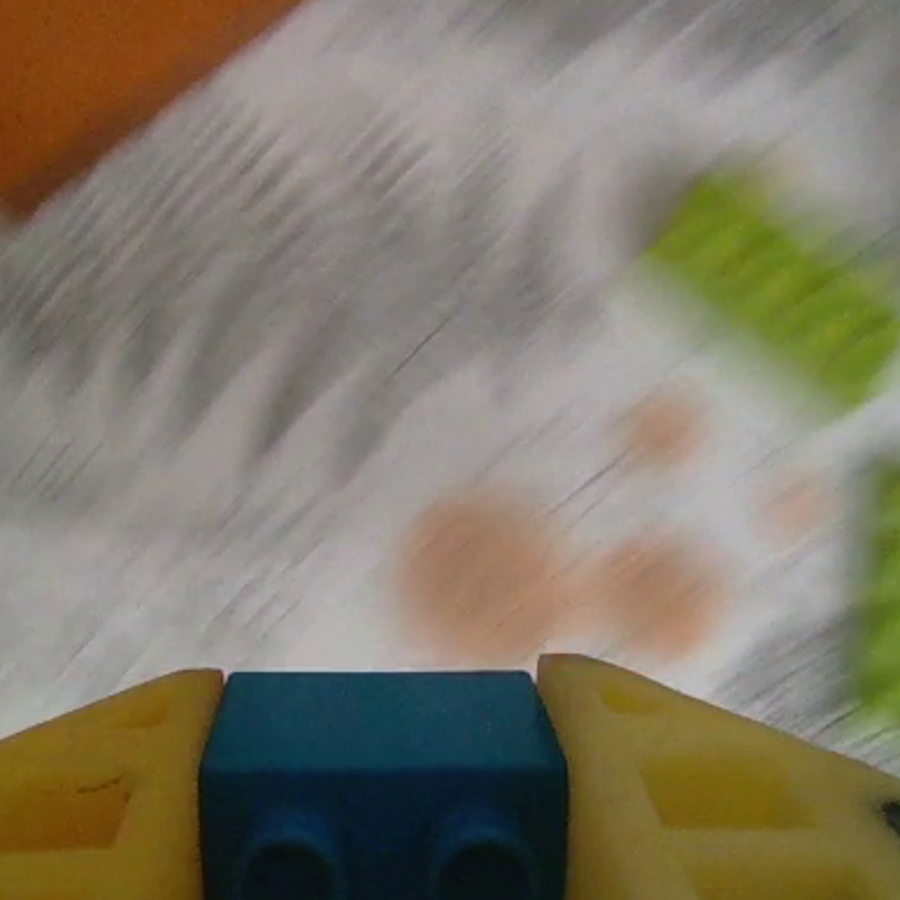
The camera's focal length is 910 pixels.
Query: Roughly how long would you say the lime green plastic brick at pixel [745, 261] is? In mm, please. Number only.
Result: 65
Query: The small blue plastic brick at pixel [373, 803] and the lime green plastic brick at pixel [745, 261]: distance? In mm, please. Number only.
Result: 185
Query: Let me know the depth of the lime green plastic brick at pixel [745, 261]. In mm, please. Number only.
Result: 220
